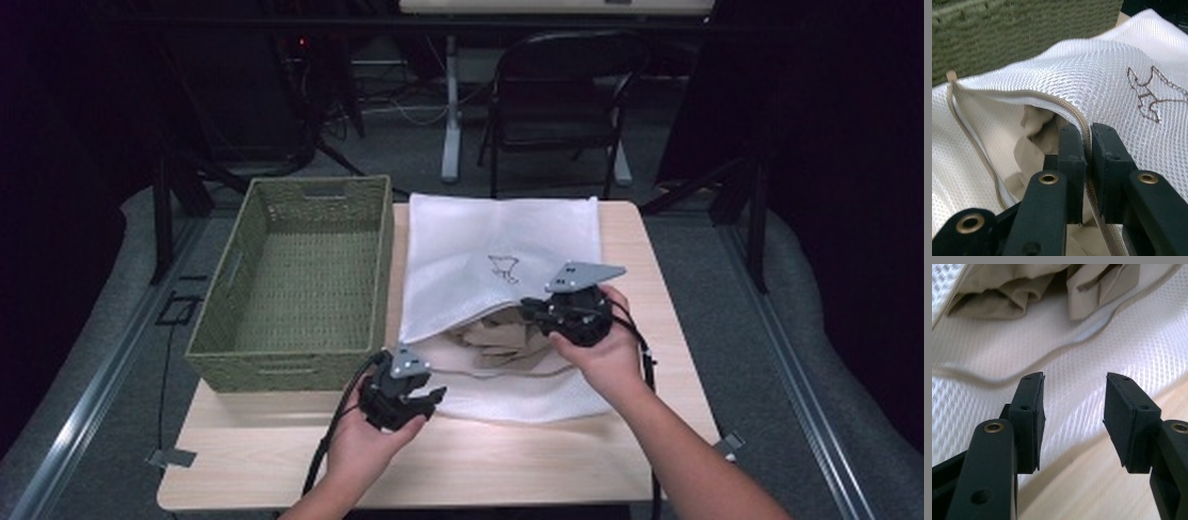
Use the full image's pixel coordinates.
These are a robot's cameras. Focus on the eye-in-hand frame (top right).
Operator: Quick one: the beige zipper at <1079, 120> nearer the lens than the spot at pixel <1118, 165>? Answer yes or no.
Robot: no
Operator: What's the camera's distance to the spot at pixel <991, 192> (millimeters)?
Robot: The depth is 236 millimeters.
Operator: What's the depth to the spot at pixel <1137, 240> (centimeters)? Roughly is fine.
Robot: Looks like 7 centimeters.
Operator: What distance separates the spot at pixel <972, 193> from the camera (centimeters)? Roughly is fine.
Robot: The spot at pixel <972, 193> sits about 24 centimeters away.
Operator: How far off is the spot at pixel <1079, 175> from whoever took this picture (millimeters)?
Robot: It's roughly 78 millimeters from the lens.
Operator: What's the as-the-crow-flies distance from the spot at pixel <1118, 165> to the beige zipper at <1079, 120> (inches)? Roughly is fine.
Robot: Around 2 inches.
